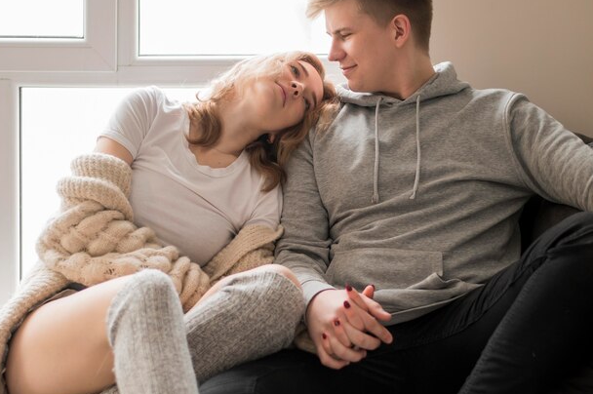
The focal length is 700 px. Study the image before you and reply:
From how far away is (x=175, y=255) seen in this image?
4.89 ft

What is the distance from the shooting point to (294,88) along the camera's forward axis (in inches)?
65.0

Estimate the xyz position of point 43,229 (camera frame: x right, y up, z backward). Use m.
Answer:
(-0.50, -0.06, -1.39)

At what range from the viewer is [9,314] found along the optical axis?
125 centimetres

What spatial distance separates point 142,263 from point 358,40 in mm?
729

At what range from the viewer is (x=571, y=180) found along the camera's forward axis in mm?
1445

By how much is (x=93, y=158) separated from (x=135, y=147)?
138mm

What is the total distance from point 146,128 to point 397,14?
2.15ft

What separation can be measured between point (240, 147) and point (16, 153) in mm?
745

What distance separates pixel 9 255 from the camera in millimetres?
2036

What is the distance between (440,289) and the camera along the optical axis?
4.78 feet

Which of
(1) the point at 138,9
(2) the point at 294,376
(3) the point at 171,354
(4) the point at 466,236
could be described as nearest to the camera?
(3) the point at 171,354

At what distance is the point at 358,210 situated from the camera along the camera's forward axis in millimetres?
1607

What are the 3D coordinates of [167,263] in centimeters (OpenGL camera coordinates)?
(-26, -14, -142)

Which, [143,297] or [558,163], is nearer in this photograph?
[143,297]

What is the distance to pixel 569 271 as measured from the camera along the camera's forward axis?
1.18 m

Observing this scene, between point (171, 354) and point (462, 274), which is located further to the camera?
point (462, 274)

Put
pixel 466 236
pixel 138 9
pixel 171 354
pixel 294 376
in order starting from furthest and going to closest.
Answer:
1. pixel 138 9
2. pixel 466 236
3. pixel 294 376
4. pixel 171 354

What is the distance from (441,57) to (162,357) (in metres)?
1.25

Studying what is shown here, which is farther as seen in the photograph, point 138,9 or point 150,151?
point 138,9

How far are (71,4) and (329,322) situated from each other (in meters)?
1.30

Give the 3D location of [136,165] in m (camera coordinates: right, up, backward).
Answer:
(-0.36, 0.07, -1.59)

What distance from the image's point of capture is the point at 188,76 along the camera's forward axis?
201 cm
